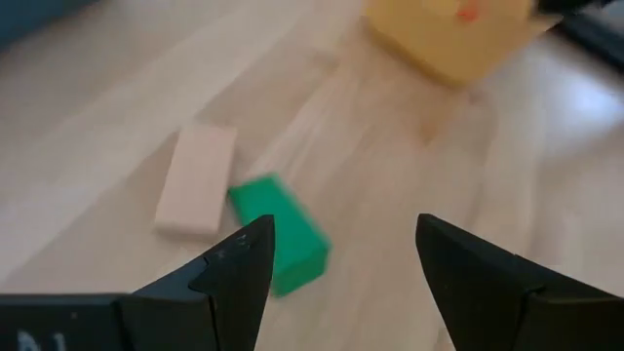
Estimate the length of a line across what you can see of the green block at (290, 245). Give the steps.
True size ≈ 6.1 cm
Endpoints: (261, 178), (307, 282)
Size in pixels = √((307 − 261)² + (282 − 178)²) = 114 px
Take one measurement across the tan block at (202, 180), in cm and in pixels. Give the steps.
True size ≈ 2.9 cm
Endpoints: (167, 174), (227, 185)
Size in pixels = √((227 − 167)² + (185 − 174)²) = 61 px
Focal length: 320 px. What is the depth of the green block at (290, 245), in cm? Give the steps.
Depth = focal length × true size ÷ size in pixels = 320 × 6.1 ÷ 114 = 17.1 cm
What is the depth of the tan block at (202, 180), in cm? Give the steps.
Depth = focal length × true size ÷ size in pixels = 320 × 2.9 ÷ 61 = 15.2 cm
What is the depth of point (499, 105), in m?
0.29
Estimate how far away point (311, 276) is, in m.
0.16
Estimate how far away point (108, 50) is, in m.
0.19
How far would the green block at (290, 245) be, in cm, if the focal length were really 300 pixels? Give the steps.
Depth = focal length × true size ÷ size in pixels = 300 × 6.1 ÷ 114 = 16.1 cm
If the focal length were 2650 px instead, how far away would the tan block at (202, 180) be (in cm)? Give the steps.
Depth = focal length × true size ÷ size in pixels = 2650 × 2.9 ÷ 61 = 126.0 cm
